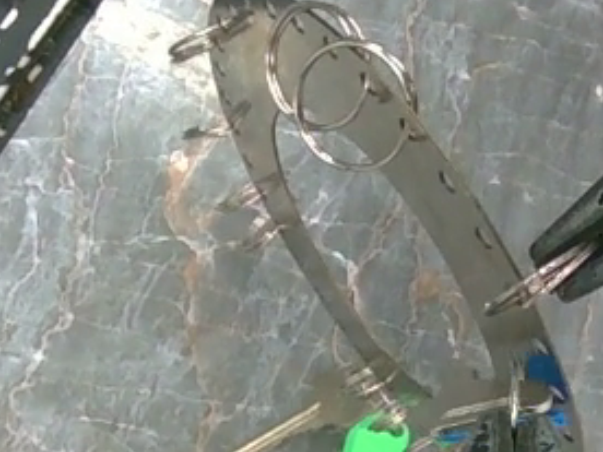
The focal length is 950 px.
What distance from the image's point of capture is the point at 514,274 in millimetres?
161

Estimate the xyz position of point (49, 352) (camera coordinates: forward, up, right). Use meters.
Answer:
(0.306, -0.039, -0.073)

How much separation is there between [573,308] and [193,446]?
150mm

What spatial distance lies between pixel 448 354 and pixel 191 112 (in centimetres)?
12.0

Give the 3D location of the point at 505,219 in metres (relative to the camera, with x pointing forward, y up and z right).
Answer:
(0.348, 0.003, 0.076)

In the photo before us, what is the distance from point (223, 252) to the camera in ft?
1.052

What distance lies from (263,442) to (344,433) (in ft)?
0.092

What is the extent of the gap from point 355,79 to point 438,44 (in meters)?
0.175

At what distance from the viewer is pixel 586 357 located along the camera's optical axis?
356 millimetres

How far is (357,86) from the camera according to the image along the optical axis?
17.7 cm

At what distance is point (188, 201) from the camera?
318 millimetres

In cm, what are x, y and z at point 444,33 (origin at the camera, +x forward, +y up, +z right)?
(34.4, 6.9, 5.2)

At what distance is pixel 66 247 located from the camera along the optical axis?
12.14 inches

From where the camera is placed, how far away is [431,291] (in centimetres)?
33.9

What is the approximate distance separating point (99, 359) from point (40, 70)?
0.087 m

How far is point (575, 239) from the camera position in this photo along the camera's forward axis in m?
0.149

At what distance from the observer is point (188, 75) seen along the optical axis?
0.320 meters
